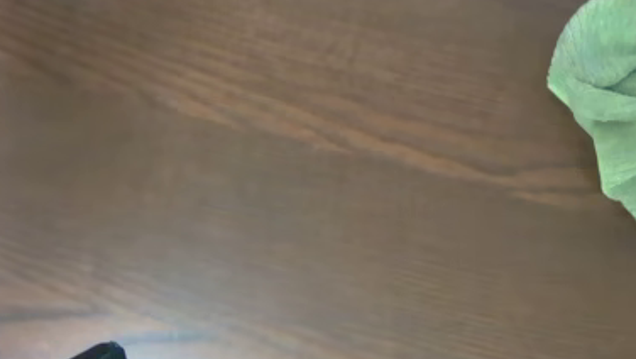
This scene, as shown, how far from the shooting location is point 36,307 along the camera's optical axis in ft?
1.585

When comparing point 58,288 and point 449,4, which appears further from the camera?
point 449,4

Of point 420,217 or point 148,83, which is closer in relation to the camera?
point 420,217

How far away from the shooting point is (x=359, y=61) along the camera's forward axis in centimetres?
51.8

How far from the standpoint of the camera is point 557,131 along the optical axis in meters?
0.483

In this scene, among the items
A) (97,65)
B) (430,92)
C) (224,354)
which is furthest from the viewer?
(97,65)

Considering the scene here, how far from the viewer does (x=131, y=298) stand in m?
0.478

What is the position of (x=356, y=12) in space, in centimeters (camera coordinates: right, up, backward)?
(3.8, 16.2, -53.2)

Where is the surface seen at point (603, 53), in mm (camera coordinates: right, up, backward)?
(260, 116, -472)

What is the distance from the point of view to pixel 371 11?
53.1 cm

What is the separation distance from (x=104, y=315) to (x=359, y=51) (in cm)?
32.0

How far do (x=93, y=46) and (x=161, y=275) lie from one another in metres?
0.228

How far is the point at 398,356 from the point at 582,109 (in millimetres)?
262

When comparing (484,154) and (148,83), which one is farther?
(148,83)

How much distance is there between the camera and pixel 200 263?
1.575 feet

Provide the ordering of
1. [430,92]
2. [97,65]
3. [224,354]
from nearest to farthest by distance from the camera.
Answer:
[224,354], [430,92], [97,65]

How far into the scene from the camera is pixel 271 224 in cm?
48.4

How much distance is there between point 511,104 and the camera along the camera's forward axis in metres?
0.494

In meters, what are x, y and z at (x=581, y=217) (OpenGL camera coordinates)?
(0.233, -0.034, -0.460)

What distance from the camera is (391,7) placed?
53.1cm

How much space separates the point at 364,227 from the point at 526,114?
184 millimetres

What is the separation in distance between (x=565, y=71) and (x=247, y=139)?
28.7cm

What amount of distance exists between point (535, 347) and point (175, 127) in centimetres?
36.8
